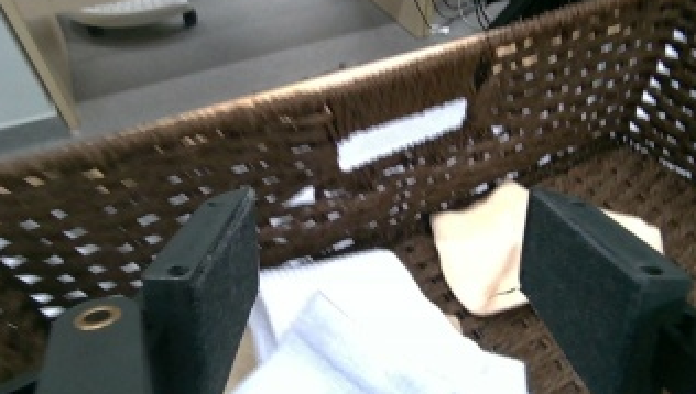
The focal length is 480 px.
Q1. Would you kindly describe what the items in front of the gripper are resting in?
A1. They are resting in a brown woven basket.

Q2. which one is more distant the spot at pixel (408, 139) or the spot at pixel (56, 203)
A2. The spot at pixel (408, 139).

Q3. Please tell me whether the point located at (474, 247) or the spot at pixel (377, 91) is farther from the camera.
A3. The point located at (474, 247).

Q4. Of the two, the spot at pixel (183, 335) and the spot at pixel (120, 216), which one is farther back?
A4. The spot at pixel (120, 216).

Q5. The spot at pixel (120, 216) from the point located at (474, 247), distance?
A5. 0.181 m.

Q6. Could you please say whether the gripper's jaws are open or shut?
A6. The gripper's jaws are open, with a wide gap between them.

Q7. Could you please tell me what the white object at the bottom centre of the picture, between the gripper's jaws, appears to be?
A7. It appears to be a piece of white cloth.

